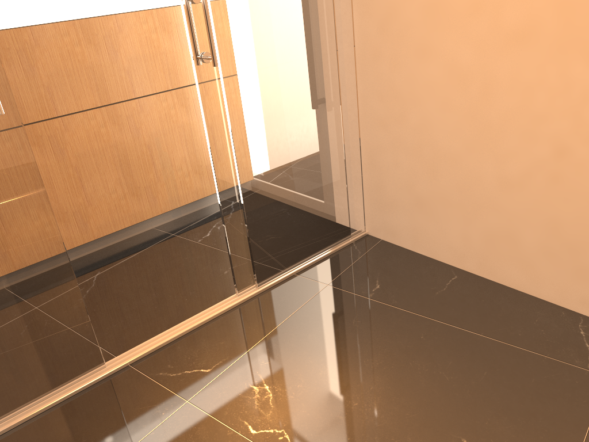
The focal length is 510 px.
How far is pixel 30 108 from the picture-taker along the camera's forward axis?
2.95m

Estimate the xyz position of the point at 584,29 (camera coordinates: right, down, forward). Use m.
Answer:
(1.08, -0.72, 1.91)

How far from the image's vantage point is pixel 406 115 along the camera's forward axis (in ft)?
8.82

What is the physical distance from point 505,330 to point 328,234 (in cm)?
113

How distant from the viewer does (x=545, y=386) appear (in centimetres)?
197

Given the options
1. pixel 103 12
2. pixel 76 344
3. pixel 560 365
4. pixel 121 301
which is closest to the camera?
pixel 560 365

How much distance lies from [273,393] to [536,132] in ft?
5.14

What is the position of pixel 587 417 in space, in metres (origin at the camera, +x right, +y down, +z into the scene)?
(1.05, 0.70, 1.82)

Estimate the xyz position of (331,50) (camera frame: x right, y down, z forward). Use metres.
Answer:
(0.19, -0.89, 2.68)

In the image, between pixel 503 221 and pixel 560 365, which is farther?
pixel 503 221

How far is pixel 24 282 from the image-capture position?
2001 mm

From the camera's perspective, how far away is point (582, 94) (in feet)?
6.55

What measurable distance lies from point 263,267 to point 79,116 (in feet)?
4.94

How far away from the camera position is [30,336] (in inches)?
81.6

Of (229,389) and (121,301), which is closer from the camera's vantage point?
(229,389)

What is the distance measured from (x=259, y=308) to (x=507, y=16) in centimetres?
176

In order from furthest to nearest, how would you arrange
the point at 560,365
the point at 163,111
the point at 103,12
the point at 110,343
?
the point at 163,111 → the point at 103,12 → the point at 110,343 → the point at 560,365

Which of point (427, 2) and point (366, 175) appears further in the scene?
point (366, 175)

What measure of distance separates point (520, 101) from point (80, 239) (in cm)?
271

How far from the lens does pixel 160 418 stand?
2.04 meters

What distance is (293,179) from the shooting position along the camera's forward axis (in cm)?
274

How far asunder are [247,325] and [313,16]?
1.57 meters

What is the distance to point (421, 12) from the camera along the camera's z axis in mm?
2403
